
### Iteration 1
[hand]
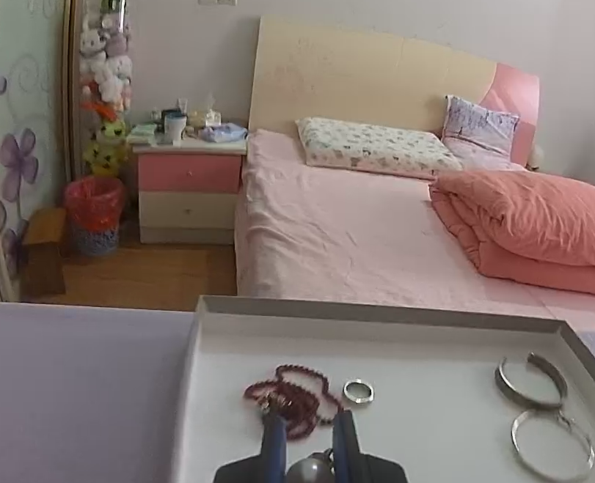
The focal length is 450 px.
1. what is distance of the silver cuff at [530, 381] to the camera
around 0.32 metres
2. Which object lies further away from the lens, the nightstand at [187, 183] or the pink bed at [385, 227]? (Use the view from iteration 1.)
the nightstand
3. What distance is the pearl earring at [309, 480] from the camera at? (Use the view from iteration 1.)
around 0.10 metres

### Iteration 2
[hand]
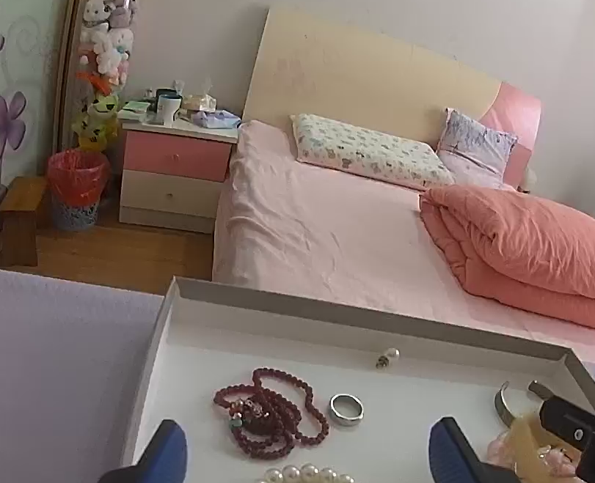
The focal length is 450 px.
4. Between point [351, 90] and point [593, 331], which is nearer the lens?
point [593, 331]
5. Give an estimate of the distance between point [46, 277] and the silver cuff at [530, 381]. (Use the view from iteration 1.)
around 1.64 metres
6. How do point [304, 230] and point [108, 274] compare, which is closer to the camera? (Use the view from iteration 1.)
point [304, 230]
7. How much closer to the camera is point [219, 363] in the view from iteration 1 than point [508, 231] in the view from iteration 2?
0.76 metres
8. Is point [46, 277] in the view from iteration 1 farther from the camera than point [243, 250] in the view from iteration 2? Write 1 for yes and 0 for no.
1
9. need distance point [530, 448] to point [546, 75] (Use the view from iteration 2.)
around 2.47 metres
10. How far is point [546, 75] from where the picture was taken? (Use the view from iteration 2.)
around 2.09 metres
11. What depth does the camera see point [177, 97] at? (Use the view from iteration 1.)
around 2.00 metres
